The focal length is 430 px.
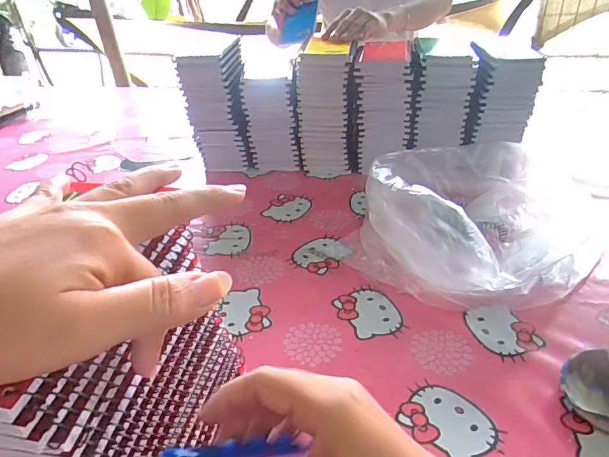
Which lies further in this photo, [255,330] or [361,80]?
[361,80]

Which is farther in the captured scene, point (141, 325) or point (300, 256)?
point (300, 256)

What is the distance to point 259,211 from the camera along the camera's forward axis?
738 millimetres

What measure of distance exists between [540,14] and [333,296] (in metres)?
1.62

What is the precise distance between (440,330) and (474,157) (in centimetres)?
29.2

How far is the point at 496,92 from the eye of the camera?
0.70 metres

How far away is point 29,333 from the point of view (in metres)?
0.14

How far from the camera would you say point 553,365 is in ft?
1.49

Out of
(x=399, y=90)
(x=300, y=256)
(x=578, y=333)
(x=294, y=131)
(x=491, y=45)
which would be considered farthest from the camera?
(x=491, y=45)

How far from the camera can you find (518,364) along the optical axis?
18.26 inches

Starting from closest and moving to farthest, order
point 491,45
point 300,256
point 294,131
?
point 300,256, point 294,131, point 491,45

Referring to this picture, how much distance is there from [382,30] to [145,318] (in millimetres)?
853

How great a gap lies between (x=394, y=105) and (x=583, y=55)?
1452 millimetres

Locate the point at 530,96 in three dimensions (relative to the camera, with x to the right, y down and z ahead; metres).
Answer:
(0.373, -0.217, 0.692)

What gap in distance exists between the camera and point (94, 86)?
198.7 cm

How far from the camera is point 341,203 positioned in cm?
74.7

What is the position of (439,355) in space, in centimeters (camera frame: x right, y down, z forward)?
(15.2, 14.3, 47.8)

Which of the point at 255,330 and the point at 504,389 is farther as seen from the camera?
the point at 255,330

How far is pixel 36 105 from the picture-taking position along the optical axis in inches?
47.19

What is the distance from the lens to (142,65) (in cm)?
173.8

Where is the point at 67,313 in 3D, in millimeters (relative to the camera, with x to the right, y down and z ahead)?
(-77, 28, 142)

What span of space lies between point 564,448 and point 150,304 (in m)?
0.41

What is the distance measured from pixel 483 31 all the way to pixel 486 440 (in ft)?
5.48
